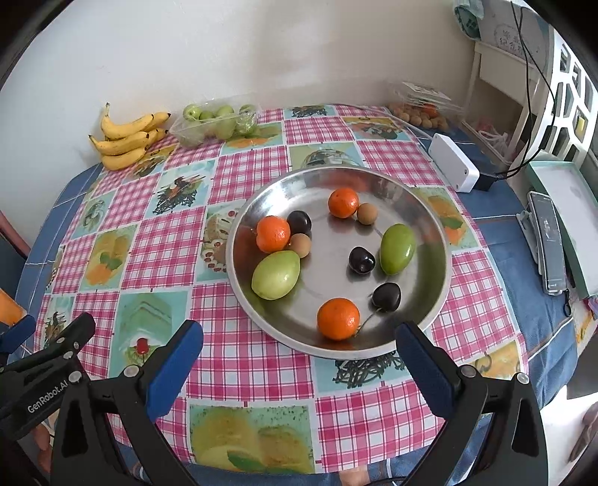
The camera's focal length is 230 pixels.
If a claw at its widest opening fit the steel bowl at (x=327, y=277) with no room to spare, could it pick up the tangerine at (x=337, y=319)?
yes
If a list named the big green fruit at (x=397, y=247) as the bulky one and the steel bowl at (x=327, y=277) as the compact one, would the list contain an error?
yes
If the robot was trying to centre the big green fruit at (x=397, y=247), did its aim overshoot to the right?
no
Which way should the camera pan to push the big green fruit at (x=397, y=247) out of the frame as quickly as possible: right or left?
left
